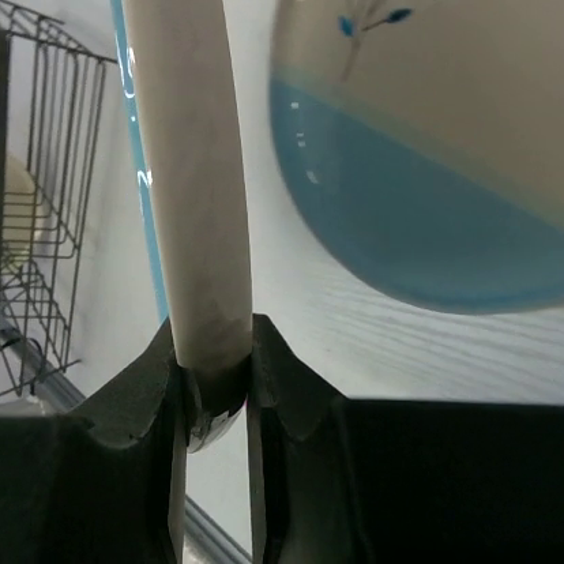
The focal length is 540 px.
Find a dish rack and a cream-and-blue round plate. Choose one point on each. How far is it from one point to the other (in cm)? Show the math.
Dish rack: pixel (41, 81), depth ≈ 68.0 cm
Cream-and-blue round plate: pixel (462, 81), depth ≈ 21.1 cm
Difference in the image plane ≈ 35.4 cm
Depth difference = 68.0 − 21.1 = 46.9 cm
Total distance = √(difference in the image plane² + depth difference²) = √(35.4² + 46.9²) = 58.8 cm
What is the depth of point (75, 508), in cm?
4.2
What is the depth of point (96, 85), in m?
0.54
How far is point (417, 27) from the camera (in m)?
0.22
